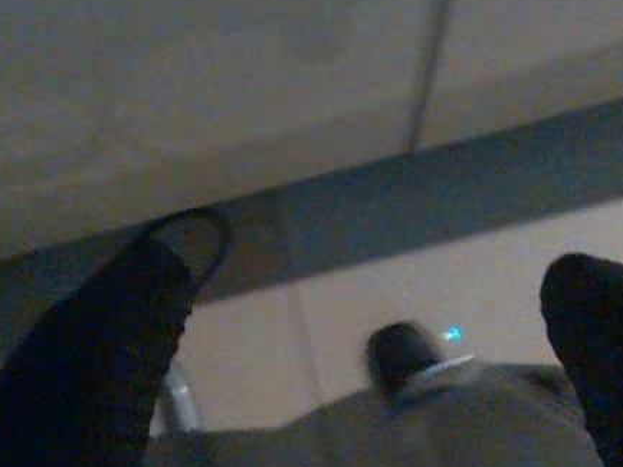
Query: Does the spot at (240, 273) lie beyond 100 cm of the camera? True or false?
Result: false
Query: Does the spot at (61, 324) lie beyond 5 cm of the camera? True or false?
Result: true
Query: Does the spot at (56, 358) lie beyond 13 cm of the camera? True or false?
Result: false
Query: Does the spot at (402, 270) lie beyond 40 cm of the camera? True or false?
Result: true
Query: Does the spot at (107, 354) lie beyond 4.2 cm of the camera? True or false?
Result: true
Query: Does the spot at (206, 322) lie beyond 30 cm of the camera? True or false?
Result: true
